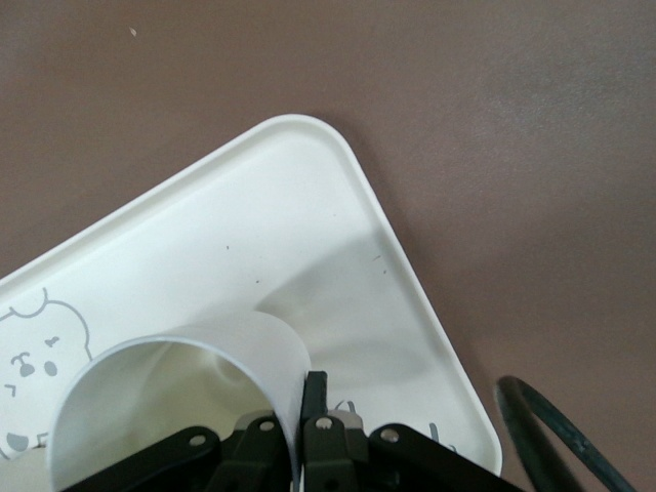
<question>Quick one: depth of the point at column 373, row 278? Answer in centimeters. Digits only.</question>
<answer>20.5</answer>
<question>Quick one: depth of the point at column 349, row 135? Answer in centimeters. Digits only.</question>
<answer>20.2</answer>
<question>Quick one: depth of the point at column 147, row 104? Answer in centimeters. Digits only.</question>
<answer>21.5</answer>
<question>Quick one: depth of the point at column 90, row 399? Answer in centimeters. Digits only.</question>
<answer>13.3</answer>
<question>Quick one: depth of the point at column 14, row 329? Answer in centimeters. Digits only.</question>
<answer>23.9</answer>
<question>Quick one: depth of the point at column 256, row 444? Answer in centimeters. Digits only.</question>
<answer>10.8</answer>
